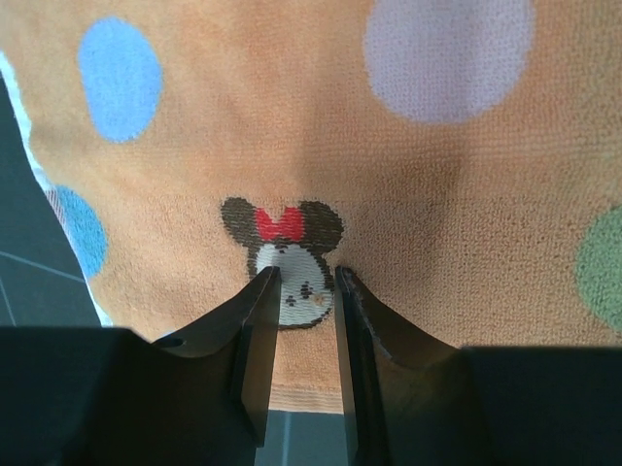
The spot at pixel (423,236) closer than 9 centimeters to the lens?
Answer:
No.
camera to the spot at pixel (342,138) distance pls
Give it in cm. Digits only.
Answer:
13.2
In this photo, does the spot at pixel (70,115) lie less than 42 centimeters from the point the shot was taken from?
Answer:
Yes.
